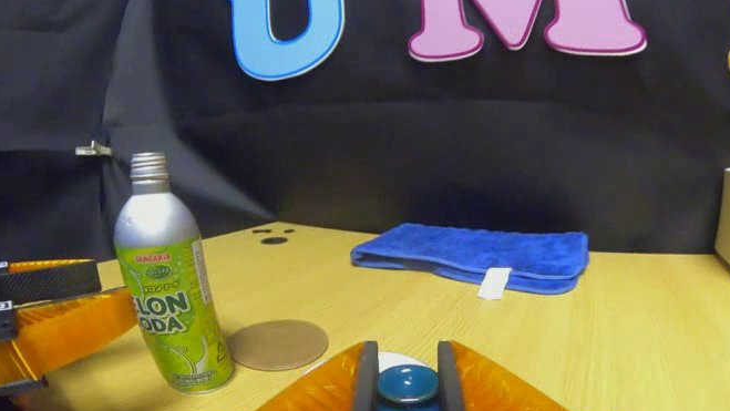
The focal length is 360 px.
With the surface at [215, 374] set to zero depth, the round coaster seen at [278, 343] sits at 8.0 centimetres.
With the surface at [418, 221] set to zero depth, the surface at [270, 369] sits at -41.0 centimetres.
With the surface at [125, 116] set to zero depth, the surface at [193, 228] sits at -69.3 centimetres.
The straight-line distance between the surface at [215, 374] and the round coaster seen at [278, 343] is 8.6 centimetres.
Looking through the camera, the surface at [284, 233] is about 78.8 centimetres away.
